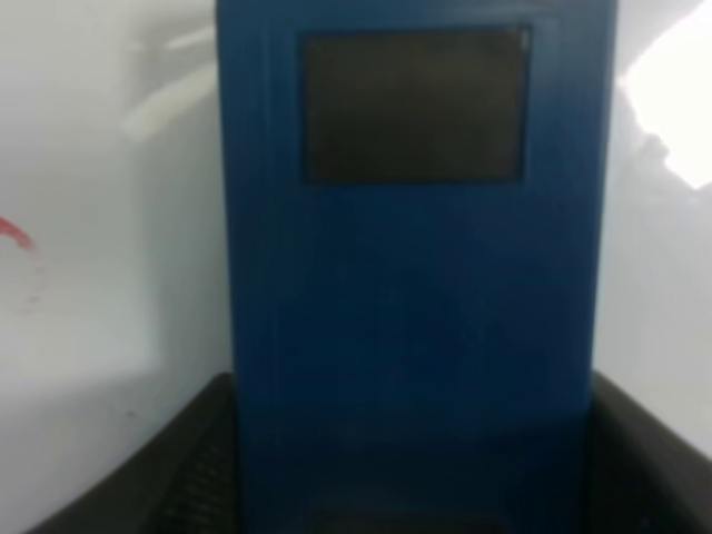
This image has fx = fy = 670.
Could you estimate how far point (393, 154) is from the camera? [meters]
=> About 0.09m.
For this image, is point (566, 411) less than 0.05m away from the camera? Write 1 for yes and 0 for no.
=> 0
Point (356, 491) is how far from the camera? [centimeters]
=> Estimated at 10cm.
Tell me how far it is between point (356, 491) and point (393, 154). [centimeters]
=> I'd say 5cm.
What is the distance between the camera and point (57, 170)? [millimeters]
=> It's roughly 125mm from the lens.
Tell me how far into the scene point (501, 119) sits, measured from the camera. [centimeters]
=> Somewhere near 9cm.
